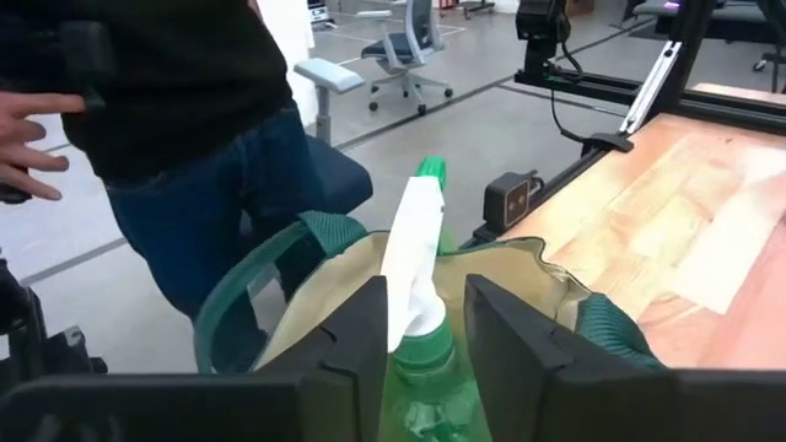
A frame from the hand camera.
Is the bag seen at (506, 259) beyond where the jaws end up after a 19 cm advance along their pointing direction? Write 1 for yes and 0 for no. 0
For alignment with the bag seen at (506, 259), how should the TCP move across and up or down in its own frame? right 4.6 cm / down 2.9 cm
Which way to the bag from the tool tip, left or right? right
